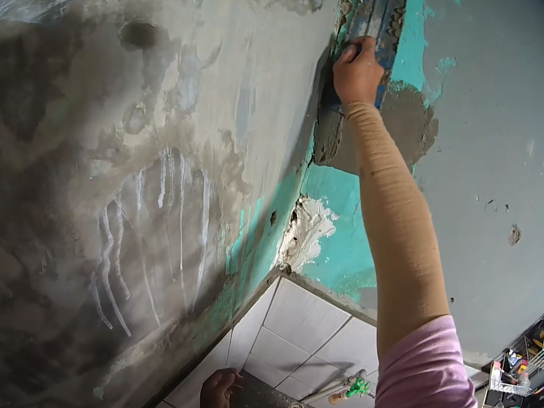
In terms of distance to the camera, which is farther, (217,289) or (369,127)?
(217,289)

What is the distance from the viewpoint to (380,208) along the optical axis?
0.258 metres

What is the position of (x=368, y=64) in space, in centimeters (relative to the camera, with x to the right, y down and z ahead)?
(15.1, -21.2, 28.8)

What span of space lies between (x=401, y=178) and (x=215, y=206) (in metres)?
0.228

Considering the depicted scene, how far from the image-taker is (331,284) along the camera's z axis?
2.029 ft

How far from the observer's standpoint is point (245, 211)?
33.3 cm

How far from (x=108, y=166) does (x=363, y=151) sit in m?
0.291

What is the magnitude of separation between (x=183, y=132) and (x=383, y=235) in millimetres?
235

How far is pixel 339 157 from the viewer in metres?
0.462

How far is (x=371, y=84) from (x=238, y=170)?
24.7cm

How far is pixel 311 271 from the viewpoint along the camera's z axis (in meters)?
0.635

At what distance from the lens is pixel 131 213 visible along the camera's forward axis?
150 mm

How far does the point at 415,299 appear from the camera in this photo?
0.188 meters

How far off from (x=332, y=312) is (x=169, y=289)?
56.1 centimetres

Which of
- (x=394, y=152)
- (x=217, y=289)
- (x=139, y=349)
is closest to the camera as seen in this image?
(x=139, y=349)

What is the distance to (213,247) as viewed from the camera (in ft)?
0.938

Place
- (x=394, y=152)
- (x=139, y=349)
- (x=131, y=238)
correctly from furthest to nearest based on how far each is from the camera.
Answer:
(x=394, y=152)
(x=139, y=349)
(x=131, y=238)

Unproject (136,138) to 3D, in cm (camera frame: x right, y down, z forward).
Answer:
(-8.7, -4.3, 12.8)

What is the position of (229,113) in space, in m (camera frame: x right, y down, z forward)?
(-0.038, -0.086, 0.206)

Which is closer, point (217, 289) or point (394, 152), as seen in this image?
point (394, 152)

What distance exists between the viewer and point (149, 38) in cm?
9.9

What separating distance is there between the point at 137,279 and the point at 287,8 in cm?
32.7
